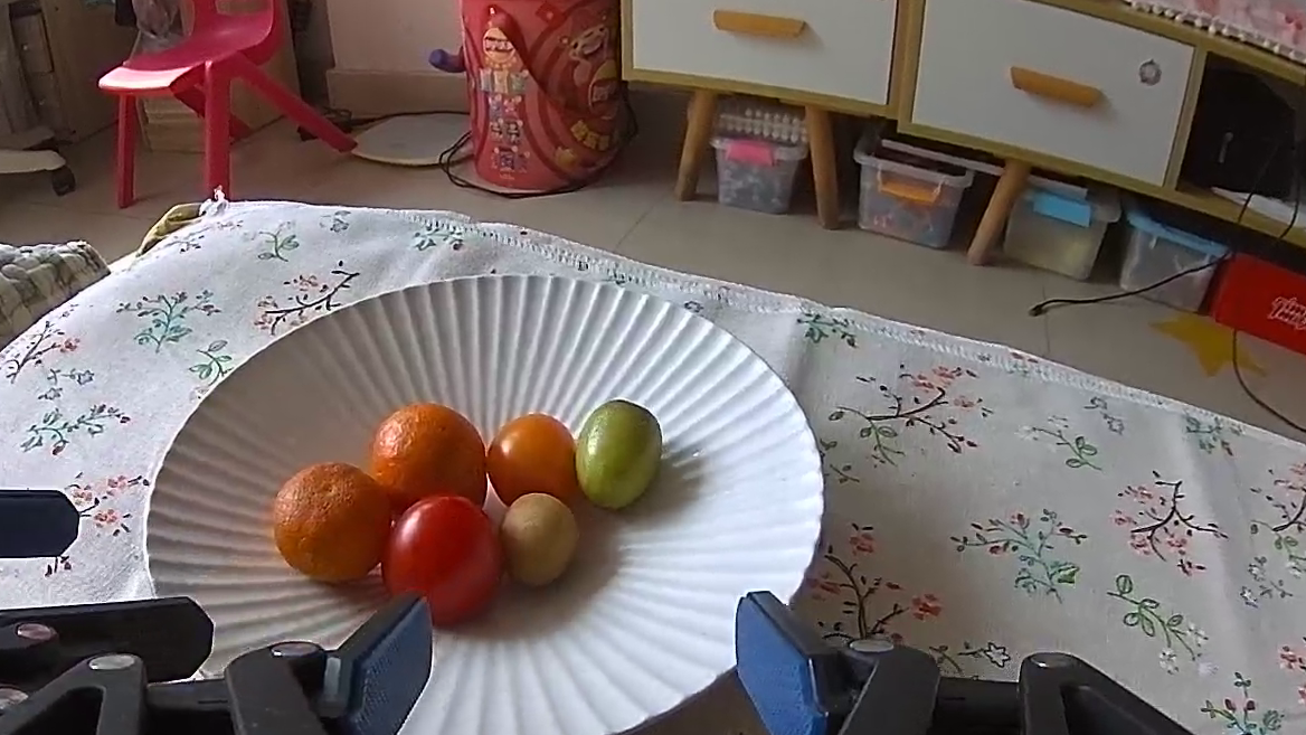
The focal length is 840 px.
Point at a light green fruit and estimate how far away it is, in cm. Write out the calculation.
Location: (536, 526)
Opposite edges: (539, 493), (539, 585)
Size in pixels = 585 − 493 = 92 px
Real size ≈ 2.7 cm
Depth = focal length × real size / size in pixels = 840 × 2.7 / 92 = 24.7 cm
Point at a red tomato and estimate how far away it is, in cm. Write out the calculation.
Location: (443, 552)
Opposite edges: (397, 521), (493, 593)
Size in pixels = √((493 − 397)² + (593 − 521)²) = 120 px
Real size ≈ 3.3 cm
Depth = focal length × real size / size in pixels = 840 × 3.3 / 120 = 23.1 cm
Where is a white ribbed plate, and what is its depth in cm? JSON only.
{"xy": [574, 662], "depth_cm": 21.1}
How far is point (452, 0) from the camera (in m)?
1.40
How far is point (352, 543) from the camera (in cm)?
22.9
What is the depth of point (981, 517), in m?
0.28
